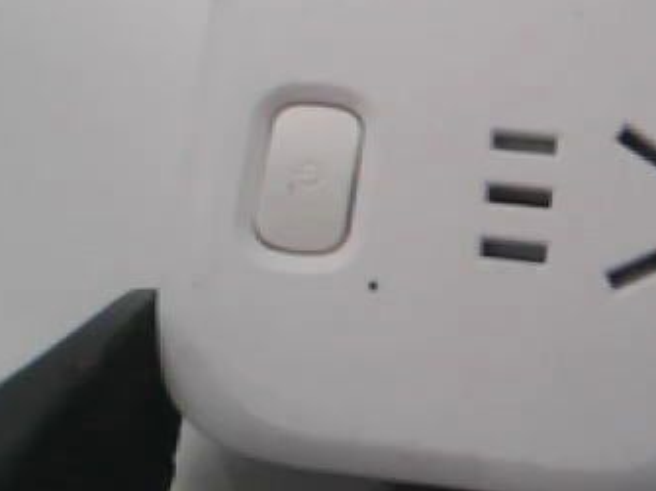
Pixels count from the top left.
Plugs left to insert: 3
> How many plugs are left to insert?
There are 3 plugs left to insert.
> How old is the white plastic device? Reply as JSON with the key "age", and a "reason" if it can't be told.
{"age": null, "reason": "The photo doesn't show how old the device is."}
> Robot: what's my move to the power strip @ (478, 100) in my own frame, on all axes? Answer in a sentence.
It's 0.1 cm to the right, 3.6 cm up and 0.6 cm forward.
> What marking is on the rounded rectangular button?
A faint, blurry symbol
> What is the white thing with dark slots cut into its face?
It looks like a power strip or socket panel with a switch on it.
